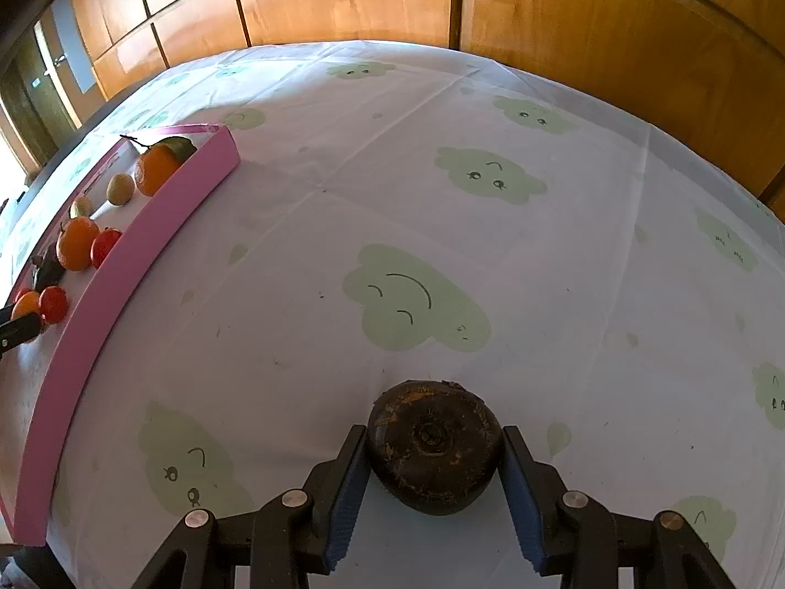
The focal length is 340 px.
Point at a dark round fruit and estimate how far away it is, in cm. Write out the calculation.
Position in the image: (433, 450)
Opposite edges: (374, 404), (488, 483)
Size in the image = sqrt((488 - 374)^2 + (483 - 404)^2) = 139 px
True size ≈ 4.5 cm
Depth = focal length * true size / size in the image = 340 * 4.5 / 139 = 11.0 cm
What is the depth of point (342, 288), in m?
0.145
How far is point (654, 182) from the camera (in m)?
0.192
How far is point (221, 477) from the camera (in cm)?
11.0
